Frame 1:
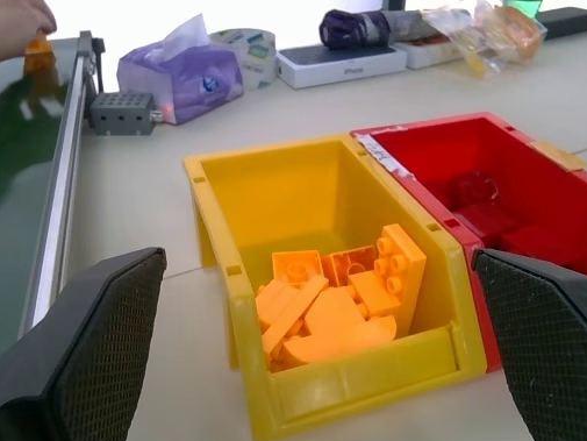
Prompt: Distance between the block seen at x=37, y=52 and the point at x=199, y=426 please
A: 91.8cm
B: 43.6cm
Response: B

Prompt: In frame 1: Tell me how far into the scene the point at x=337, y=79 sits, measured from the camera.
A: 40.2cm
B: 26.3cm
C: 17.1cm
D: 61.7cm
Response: D

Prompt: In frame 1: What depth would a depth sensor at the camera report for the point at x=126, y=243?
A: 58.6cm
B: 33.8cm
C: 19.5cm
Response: B

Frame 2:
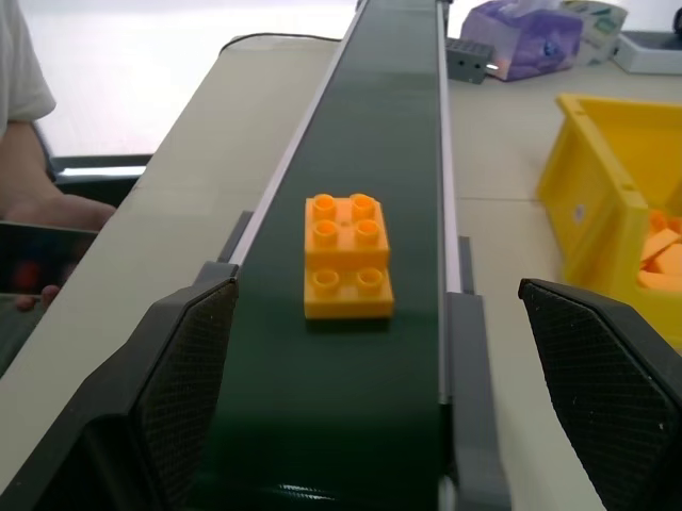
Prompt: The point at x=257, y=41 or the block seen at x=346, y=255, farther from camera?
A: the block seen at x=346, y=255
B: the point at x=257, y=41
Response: B

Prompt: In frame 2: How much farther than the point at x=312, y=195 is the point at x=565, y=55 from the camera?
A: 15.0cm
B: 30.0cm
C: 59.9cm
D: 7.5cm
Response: B

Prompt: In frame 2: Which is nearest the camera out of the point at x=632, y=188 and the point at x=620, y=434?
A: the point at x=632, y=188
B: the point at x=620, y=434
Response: B

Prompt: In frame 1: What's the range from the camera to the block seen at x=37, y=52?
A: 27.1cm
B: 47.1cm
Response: B

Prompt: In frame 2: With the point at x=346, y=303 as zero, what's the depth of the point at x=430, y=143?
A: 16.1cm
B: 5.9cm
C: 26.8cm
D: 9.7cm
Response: D

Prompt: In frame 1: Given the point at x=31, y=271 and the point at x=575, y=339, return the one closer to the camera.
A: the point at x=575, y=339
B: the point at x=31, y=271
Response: A

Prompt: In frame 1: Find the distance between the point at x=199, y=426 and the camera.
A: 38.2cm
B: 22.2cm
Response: B

